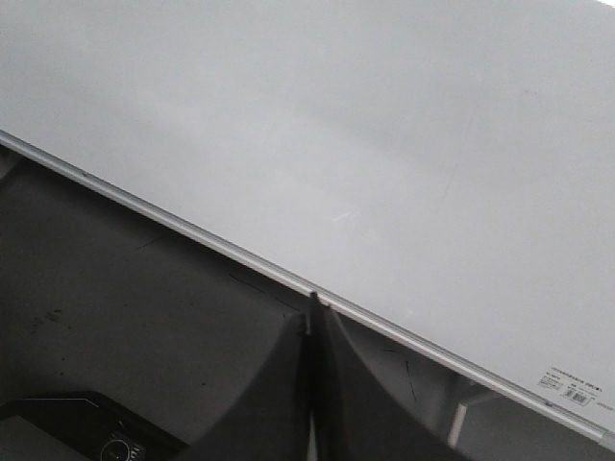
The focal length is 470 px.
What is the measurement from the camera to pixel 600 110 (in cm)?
33.0

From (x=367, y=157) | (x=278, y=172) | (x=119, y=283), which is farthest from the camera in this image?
(x=119, y=283)

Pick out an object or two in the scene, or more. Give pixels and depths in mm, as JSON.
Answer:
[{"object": "small white sticker", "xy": [569, 387], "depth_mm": 431}]

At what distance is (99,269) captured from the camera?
3.987 feet

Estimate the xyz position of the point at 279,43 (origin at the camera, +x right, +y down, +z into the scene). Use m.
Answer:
(-0.021, -0.144, 0.388)

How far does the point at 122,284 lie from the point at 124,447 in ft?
1.463

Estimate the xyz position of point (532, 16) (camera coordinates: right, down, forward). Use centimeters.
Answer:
(15.3, -13.6, 32.0)

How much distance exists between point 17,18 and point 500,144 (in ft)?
1.513

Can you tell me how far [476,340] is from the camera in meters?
0.445

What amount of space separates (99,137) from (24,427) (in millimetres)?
612

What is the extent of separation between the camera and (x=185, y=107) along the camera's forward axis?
1.457 ft

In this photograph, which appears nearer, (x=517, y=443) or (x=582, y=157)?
(x=582, y=157)

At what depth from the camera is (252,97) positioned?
41.7 cm

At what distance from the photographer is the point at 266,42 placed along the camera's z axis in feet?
1.283

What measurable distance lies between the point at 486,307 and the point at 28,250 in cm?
118.0

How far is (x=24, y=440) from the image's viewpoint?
30.50 inches

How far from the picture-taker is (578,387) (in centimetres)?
42.8
